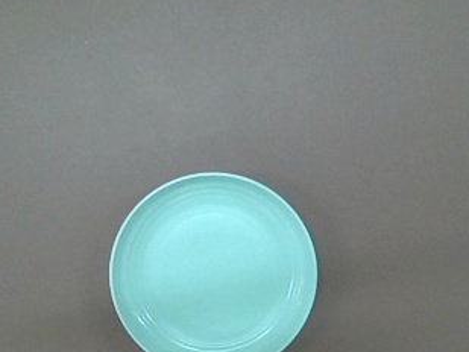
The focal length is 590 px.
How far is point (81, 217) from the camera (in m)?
0.576
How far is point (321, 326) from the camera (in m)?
0.596
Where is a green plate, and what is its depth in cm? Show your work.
Position in the image: (214, 266)
Edges: (110, 274), (316, 274)
Size in pixels = 316 − 110 = 206 px
Real size ≈ 19.7 cm
Distance = focal length × real size / size in pixels = 590 × 19.7 / 206 = 56.4 cm
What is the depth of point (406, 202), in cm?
57.8
